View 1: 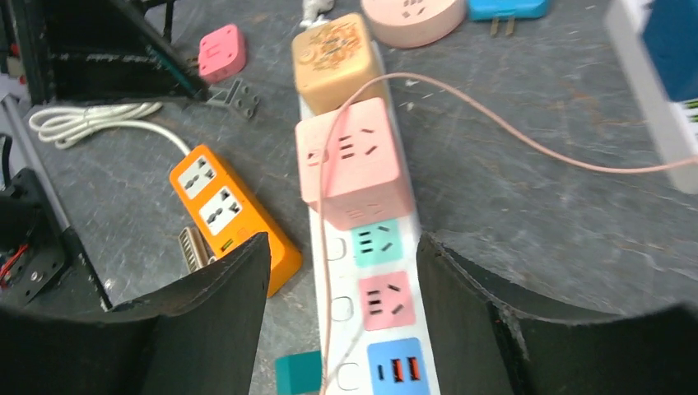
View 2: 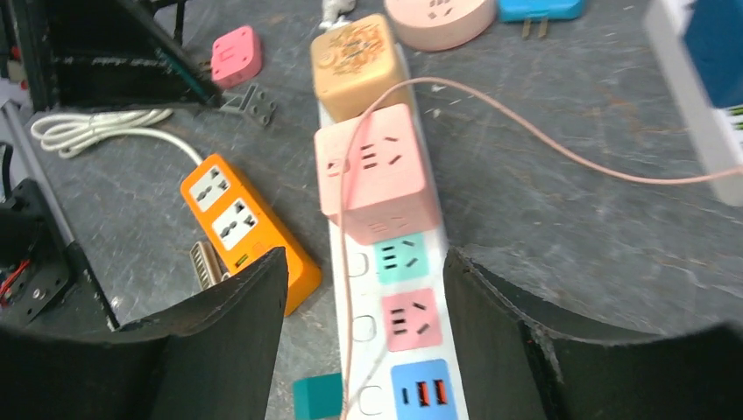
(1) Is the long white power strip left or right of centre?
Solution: Right.
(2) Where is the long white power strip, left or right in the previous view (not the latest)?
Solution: Right.
